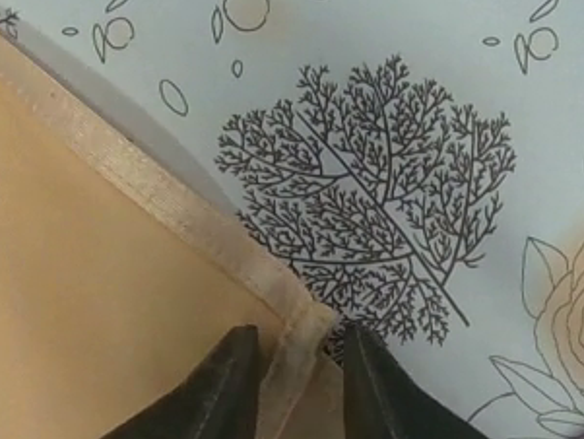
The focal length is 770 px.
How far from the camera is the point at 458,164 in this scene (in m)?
0.149

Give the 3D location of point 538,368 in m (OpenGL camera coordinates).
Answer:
(0.049, -0.030, -0.150)

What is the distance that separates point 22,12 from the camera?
152 mm

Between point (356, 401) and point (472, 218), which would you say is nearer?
point (356, 401)

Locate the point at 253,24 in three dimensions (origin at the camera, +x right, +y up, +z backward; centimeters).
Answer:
(-0.8, 3.8, -15.0)

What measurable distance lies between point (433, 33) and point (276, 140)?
0.120 feet

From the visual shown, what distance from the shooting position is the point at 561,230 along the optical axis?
0.148 m

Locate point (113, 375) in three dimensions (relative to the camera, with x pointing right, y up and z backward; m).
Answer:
(-0.036, -0.032, -0.155)

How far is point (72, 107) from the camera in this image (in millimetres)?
153

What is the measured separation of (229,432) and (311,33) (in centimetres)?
8.3

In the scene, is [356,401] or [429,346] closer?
[356,401]

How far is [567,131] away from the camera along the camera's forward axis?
14.7cm

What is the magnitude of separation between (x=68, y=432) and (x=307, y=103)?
0.083m

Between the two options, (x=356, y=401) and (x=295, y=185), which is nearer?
(x=356, y=401)

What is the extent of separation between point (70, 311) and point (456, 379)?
0.079m

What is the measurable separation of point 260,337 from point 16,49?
0.245 feet

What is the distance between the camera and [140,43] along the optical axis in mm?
151

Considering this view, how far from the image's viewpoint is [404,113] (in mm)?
149

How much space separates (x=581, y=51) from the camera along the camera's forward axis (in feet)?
0.480

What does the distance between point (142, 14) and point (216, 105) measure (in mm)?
23

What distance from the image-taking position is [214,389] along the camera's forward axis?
10.6 cm
